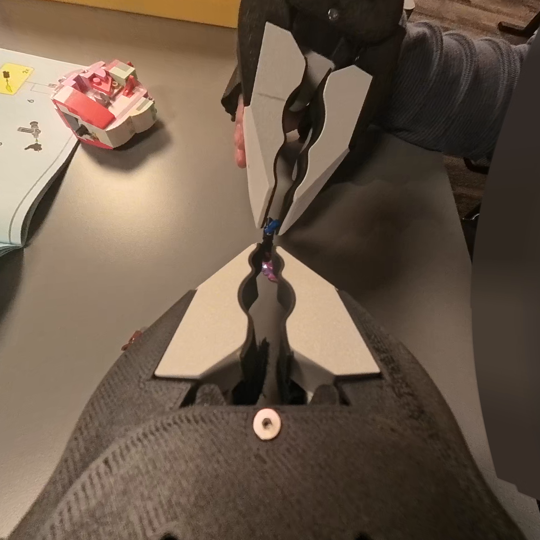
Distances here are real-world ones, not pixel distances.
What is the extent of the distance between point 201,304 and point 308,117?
15.8 centimetres

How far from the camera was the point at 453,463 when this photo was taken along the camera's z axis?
0.048 m

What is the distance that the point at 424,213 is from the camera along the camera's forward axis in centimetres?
22.6

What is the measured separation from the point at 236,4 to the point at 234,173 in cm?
23.1

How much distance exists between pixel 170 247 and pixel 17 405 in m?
0.122

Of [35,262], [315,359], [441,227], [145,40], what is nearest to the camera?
[315,359]

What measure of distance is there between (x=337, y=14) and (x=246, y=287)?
5.80 inches

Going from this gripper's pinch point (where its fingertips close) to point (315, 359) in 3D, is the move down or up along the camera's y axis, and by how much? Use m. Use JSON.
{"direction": "down", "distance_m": 0.042}

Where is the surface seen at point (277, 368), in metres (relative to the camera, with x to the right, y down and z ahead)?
(0.005, 0.067, 0.153)

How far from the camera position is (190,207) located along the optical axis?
0.614 feet

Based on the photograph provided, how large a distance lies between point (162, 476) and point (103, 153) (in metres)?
0.238

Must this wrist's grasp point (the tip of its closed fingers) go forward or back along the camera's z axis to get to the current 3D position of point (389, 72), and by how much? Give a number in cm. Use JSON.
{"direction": "back", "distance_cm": 2.2}

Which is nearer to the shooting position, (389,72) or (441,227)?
(389,72)

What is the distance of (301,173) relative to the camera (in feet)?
0.438

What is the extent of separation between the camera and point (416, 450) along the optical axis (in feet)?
0.152

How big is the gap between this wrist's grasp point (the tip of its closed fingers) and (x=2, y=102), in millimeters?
265

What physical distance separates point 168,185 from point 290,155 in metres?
0.119

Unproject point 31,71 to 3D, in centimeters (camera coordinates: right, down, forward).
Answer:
(-22.2, -18.6, 21.1)

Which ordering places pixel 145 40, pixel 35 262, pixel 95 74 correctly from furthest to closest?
pixel 145 40 > pixel 95 74 > pixel 35 262

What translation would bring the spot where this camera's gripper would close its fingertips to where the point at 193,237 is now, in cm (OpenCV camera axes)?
(-6.0, -1.0, 2.6)

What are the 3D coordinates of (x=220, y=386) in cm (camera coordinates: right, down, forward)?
(-1.5, 3.5, 6.7)

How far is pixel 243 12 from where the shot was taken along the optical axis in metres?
0.112

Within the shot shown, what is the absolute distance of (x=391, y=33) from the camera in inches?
4.86

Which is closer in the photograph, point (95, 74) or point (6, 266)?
point (6, 266)

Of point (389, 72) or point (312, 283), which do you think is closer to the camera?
point (312, 283)

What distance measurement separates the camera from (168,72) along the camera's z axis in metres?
0.241

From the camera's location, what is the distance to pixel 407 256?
0.203m
